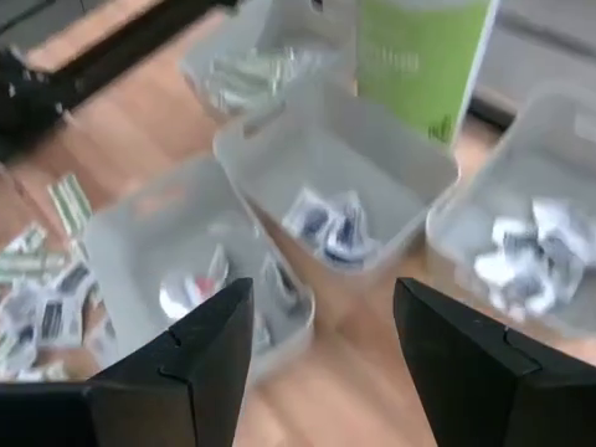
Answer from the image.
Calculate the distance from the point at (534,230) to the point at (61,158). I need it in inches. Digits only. 21.3
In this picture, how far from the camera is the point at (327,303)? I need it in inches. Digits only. 14.5
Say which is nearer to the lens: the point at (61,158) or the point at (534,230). point at (534,230)
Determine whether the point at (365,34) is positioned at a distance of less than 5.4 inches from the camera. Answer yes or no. no
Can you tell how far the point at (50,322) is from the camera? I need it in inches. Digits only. 15.4
